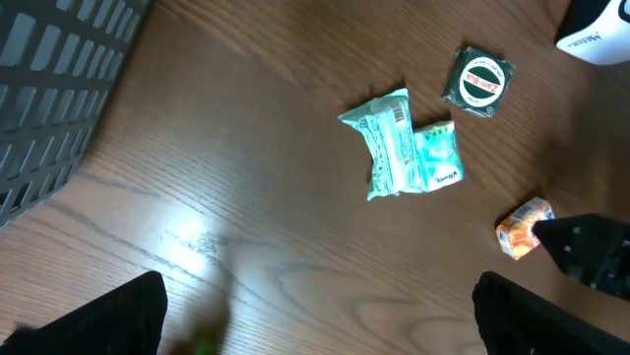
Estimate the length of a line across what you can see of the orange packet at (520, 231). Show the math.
Physical size: about 8.0 cm
Edges: (501, 248), (550, 208)
Apparent size = sqrt((550 - 501)^2 + (248 - 208)^2) = 63 px
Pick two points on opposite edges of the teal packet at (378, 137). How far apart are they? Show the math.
Physical size: about 10.7 cm
Edges: (372, 100), (387, 194)
Apparent size = sqrt((387 - 372)^2 + (194 - 100)^2) = 95 px
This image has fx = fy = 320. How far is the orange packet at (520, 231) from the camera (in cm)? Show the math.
Distance = focal length * physical size / apparent size = 320 * 8.0 / 63 = 40.6 cm
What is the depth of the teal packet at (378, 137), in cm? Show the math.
Distance = focal length * physical size / apparent size = 320 * 10.7 / 95 = 36.0 cm
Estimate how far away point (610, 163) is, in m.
0.459
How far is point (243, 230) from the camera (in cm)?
37.8
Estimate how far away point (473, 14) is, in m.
0.378
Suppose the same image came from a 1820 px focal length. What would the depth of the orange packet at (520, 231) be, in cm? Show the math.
Distance = focal length * physical size / apparent size = 1820 * 8.0 / 63 = 231.1 cm
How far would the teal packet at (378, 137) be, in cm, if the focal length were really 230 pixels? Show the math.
Distance = focal length * physical size / apparent size = 230 * 10.7 / 95 = 25.9 cm
